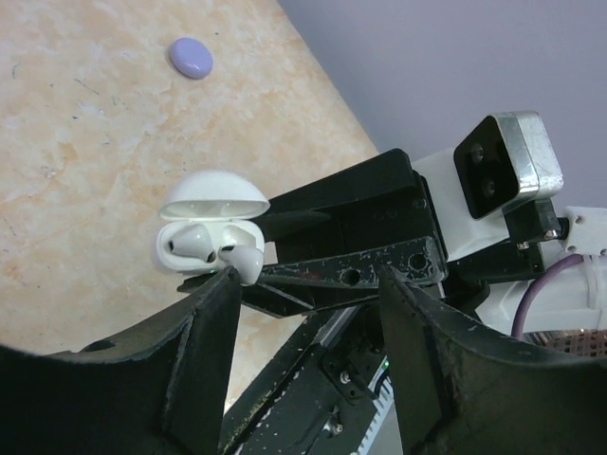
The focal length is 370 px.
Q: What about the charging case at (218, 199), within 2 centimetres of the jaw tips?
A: no
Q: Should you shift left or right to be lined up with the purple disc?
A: left
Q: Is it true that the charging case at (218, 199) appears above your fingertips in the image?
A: yes
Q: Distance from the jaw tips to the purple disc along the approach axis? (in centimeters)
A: 34.8 centimetres
